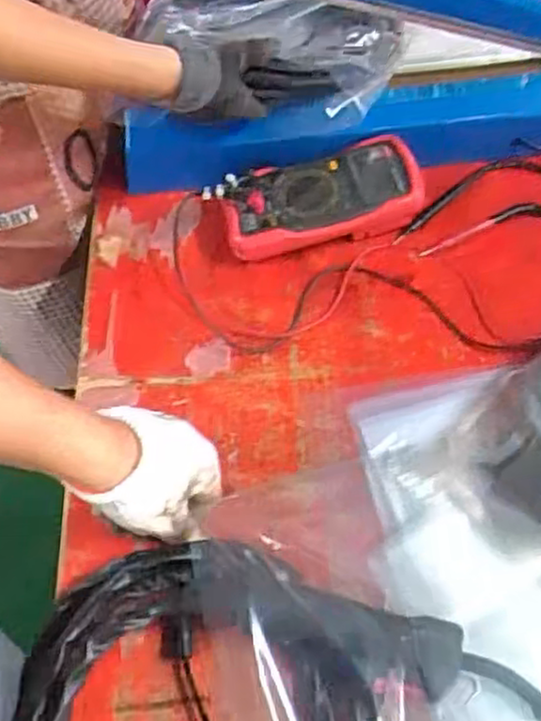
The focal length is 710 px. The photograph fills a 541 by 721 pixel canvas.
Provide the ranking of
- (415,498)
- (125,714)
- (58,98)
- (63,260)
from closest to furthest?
(125,714) → (415,498) → (58,98) → (63,260)

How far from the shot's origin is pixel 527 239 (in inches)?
28.04

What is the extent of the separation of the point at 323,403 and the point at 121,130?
1.111 feet

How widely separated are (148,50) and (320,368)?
1.022 feet

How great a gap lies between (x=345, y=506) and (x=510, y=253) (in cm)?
31.5

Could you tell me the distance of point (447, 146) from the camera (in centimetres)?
75.7

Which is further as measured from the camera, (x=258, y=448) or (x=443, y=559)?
(x=258, y=448)

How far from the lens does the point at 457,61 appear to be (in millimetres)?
753

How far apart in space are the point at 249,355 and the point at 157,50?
0.904ft

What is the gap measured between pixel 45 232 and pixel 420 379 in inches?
16.16

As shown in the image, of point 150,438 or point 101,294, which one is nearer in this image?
point 150,438

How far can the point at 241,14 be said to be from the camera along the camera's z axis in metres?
0.691

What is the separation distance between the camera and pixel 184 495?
1.723 ft

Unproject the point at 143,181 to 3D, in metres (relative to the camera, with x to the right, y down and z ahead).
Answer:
(-0.136, -0.192, 0.760)

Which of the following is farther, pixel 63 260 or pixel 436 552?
pixel 63 260

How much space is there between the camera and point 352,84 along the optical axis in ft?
2.213

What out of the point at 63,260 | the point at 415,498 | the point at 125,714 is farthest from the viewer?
the point at 63,260

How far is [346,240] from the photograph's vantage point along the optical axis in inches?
28.25

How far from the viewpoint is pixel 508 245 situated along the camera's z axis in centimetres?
71.1

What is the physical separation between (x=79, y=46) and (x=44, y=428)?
0.306 metres

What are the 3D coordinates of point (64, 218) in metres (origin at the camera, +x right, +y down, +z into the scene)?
(-0.216, -0.149, 0.747)

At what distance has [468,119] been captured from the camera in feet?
2.425

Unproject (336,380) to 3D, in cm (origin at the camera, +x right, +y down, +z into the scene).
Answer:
(6.0, 1.8, 64.6)
